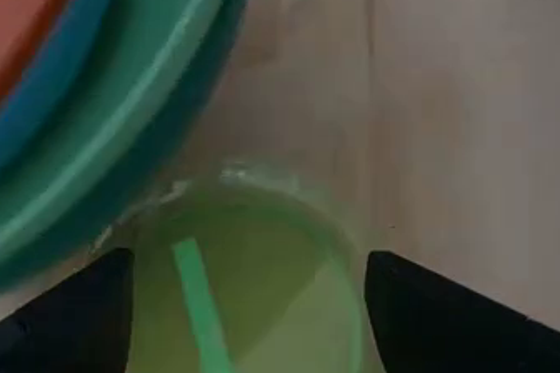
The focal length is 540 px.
Is the arm lined up on the lime plate at <235, 332>, give or take 1 in?
No
How much approach distance remains between the fingertips and the lime plate at <235, 332>? Report lengths in inches. Digits only.
3.9
